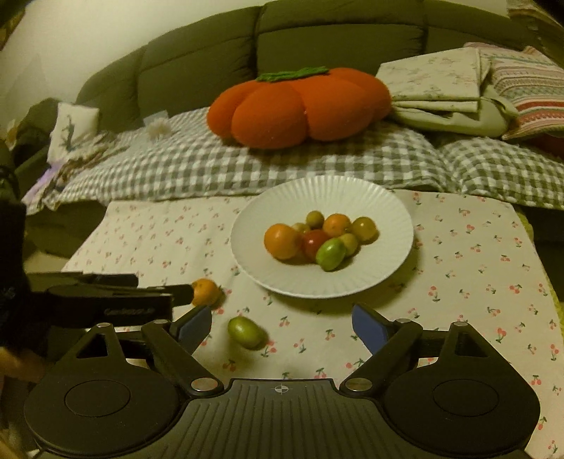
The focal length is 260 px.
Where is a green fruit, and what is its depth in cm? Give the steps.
Position in the image: (245, 332)
Edge pixels: (228, 321), (265, 346)
Size in the image = sqrt((265 - 228)^2 + (346 - 321)^2) = 45 px
True size: about 4.3 cm
Depth = focal length * true size / size in the image = 260 * 4.3 / 45 = 24.8 cm
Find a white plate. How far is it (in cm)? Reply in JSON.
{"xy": [387, 211], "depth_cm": 30.7}
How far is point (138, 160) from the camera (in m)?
0.53
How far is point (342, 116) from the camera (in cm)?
36.7
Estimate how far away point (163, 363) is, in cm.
6.7
